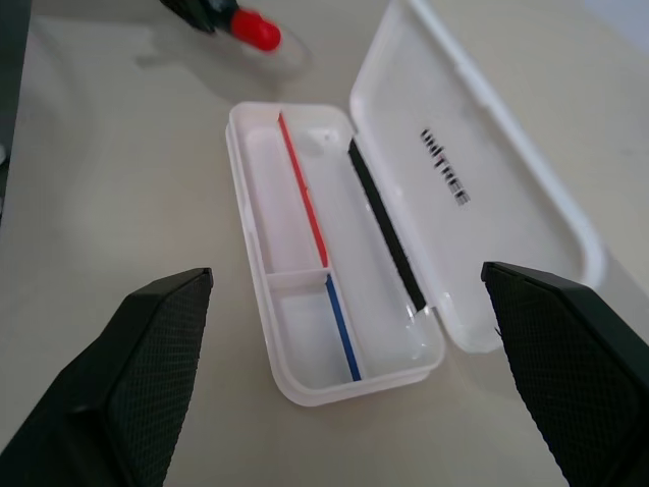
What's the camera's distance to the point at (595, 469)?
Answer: 6.4 cm
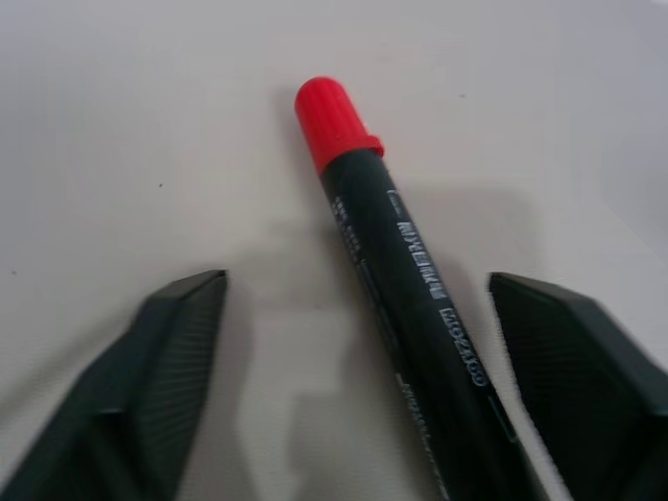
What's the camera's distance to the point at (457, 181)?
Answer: 12.2 cm
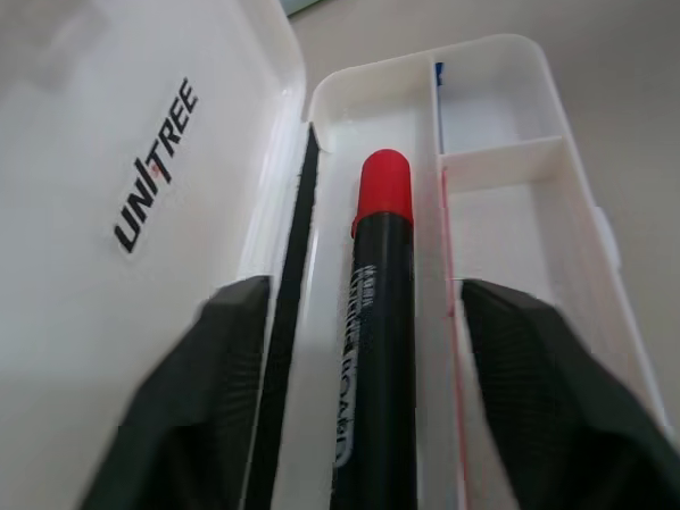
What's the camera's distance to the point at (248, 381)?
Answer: 8.9 cm
